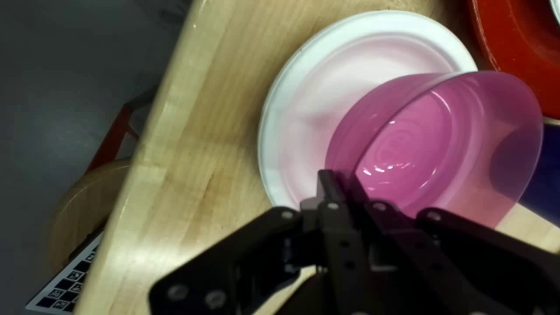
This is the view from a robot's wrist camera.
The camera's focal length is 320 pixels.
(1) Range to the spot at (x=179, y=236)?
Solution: Approximately 216 millimetres
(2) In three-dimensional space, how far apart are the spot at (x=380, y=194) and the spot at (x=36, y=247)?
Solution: Approximately 1332 millimetres
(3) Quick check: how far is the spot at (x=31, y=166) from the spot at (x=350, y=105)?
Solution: Approximately 1188 millimetres
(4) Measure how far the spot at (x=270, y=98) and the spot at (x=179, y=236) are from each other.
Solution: Approximately 113 millimetres
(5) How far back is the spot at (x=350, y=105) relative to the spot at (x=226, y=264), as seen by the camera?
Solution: Approximately 111 millimetres
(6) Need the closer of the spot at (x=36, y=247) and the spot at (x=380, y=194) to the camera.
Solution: The spot at (x=380, y=194)
